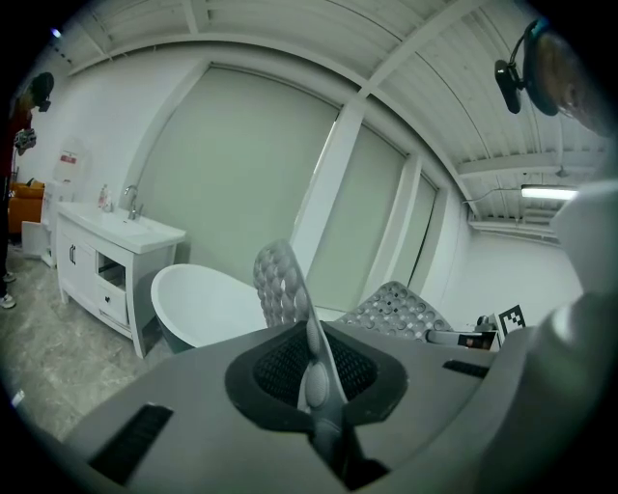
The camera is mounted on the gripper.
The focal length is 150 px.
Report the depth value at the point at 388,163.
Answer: 1.45 m
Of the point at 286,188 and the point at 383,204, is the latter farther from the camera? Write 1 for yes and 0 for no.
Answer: 1
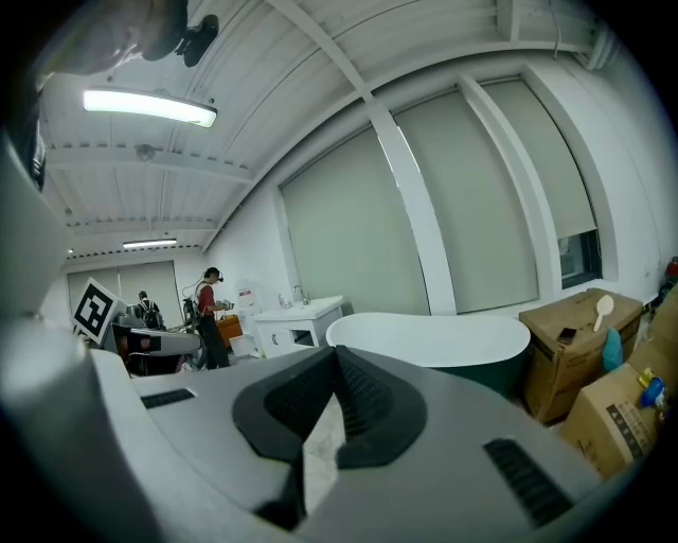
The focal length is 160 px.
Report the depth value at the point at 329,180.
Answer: 1.73 m
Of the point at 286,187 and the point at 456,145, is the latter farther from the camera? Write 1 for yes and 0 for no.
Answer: 0
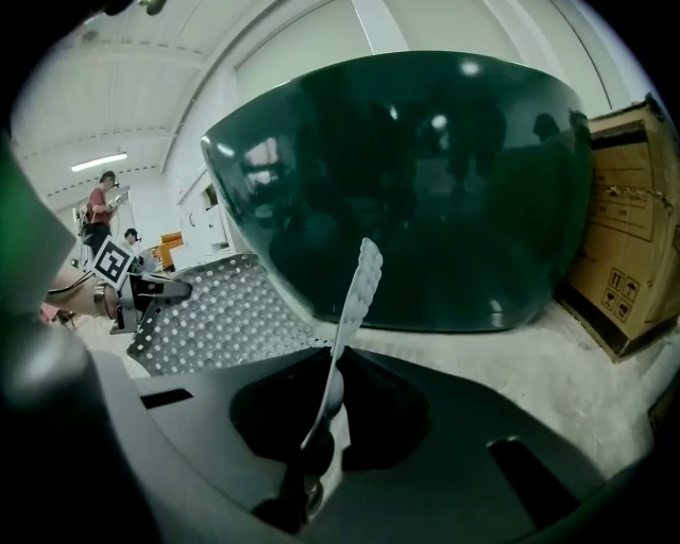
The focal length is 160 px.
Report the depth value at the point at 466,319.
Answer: 0.29 m
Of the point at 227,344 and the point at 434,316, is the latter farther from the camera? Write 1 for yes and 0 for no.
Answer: 1
